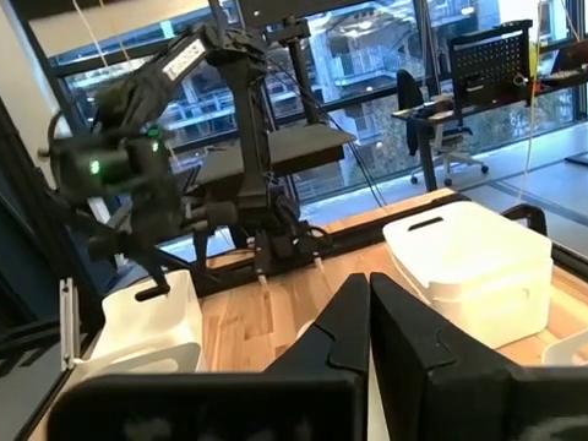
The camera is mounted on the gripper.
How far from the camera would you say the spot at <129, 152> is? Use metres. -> Its depth is about 0.46 m.
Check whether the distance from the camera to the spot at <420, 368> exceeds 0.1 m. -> no
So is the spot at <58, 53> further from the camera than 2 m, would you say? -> yes
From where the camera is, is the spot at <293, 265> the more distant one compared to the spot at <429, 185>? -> no
